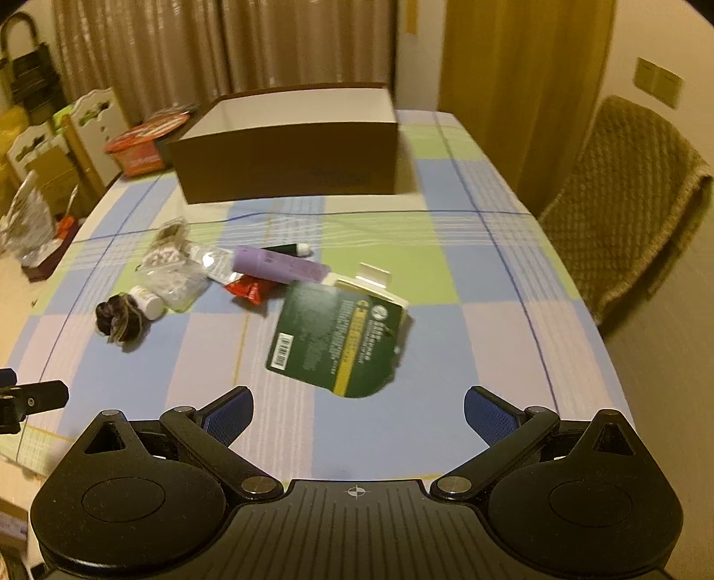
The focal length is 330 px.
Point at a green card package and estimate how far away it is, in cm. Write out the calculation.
Position in the image: (338, 338)
Endpoints: (279, 315), (397, 356)
Apparent size = √((397 − 279)² + (356 − 315)²) = 125 px
Physical size ≈ 11.1 cm
Depth = focal length × physical size / apparent size = 330 × 11.1 / 125 = 29.3 cm
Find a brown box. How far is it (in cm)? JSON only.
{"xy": [290, 147], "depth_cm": 40.6}
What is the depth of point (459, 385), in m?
0.28
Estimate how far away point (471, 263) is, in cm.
37.3
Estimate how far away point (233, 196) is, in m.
0.46
